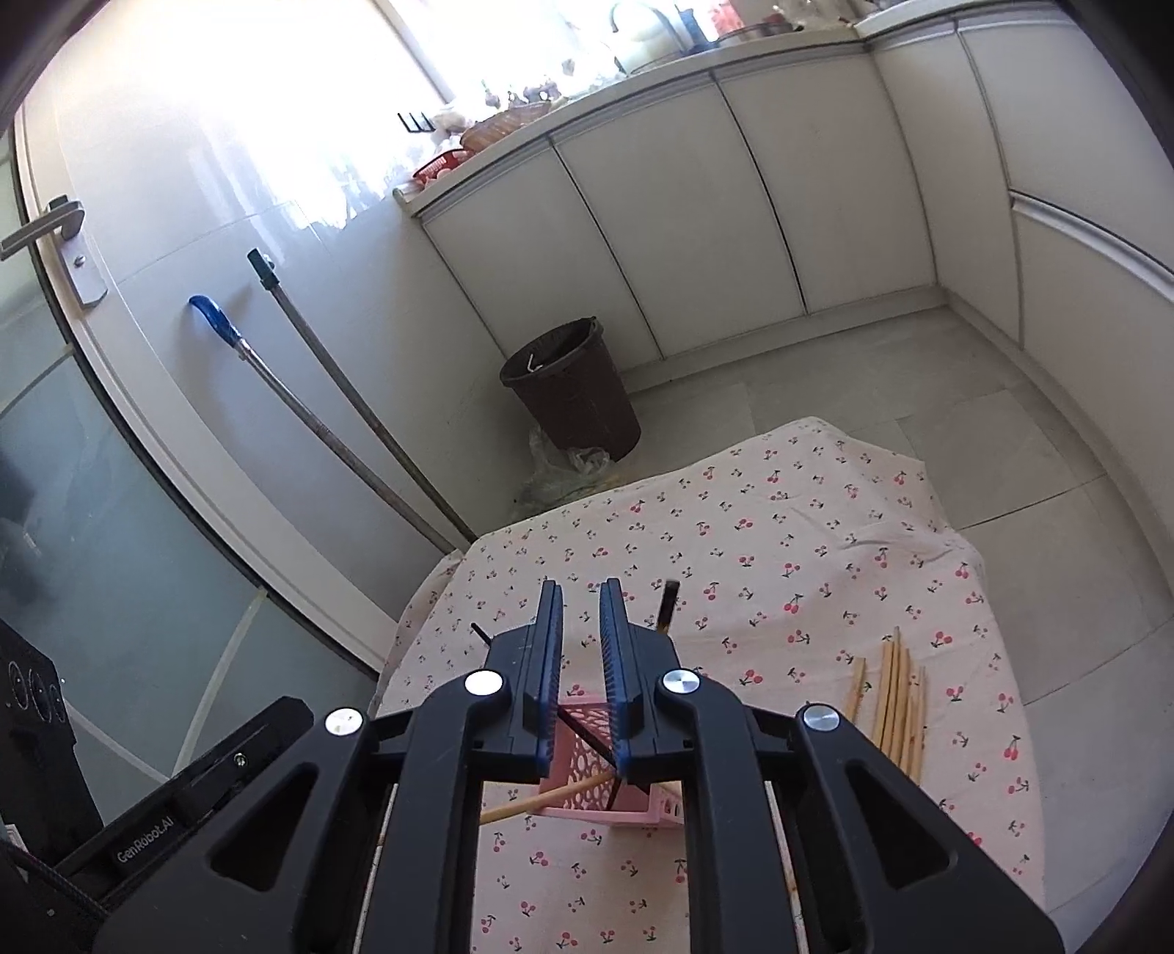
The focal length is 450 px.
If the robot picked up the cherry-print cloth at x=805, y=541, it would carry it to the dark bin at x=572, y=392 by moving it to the left in the frame.
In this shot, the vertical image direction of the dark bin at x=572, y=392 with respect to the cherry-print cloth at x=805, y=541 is up.
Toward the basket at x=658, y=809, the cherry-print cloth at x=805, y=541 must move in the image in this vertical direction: down.
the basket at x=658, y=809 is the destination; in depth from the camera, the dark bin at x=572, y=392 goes closer
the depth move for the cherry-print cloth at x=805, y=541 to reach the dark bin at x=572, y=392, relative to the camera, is farther
